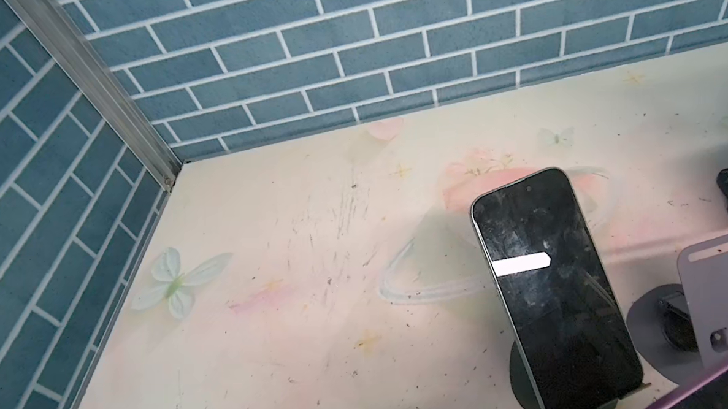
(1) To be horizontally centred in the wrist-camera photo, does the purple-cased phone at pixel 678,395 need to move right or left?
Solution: left
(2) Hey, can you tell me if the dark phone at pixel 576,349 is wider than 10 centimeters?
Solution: no
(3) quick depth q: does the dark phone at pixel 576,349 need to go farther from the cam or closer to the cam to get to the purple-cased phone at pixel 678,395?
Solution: closer
